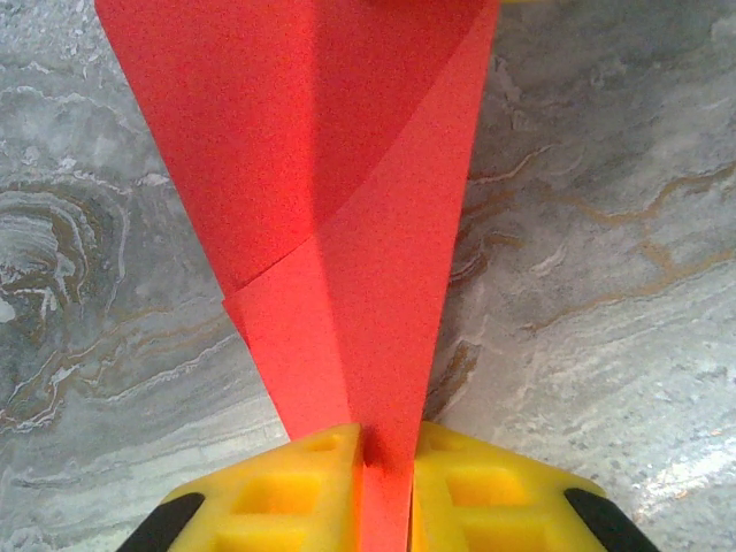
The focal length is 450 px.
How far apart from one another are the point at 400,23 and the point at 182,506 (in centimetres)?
10.8

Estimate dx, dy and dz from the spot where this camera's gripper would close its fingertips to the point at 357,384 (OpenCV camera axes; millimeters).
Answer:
(-5, -10, 13)

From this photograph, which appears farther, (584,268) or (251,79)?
(251,79)

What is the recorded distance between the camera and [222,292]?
0.121m

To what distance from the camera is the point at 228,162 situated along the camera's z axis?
12.1 cm

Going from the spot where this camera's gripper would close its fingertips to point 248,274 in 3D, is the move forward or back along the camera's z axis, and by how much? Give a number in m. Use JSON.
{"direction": "forward", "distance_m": 0.026}

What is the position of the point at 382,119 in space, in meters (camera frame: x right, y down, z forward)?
(0.002, -0.038, 0.109)

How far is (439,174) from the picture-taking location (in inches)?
4.07

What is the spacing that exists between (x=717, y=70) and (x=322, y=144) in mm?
86

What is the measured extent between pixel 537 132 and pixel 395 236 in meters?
0.039

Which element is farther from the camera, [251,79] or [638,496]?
[251,79]

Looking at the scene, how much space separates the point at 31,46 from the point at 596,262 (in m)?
0.178

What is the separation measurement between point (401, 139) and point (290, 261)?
0.041m

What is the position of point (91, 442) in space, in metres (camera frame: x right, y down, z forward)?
(-0.084, 0.049, 0.132)

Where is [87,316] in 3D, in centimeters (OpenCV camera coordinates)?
(-8.5, 1.2, 13.4)

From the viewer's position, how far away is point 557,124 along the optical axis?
0.325ft

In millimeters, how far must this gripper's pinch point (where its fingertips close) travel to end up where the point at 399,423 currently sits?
6

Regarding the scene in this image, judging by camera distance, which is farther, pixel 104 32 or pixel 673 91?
pixel 104 32

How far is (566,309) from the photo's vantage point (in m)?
0.098

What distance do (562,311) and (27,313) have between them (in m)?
0.156

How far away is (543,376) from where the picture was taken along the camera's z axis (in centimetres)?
9.9

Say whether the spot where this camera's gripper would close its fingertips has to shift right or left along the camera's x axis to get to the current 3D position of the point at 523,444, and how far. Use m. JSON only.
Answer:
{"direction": "right", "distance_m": 0.032}

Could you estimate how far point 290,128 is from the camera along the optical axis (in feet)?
0.382

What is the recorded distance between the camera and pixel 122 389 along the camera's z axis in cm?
12.9

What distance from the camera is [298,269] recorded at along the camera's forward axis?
0.377 feet
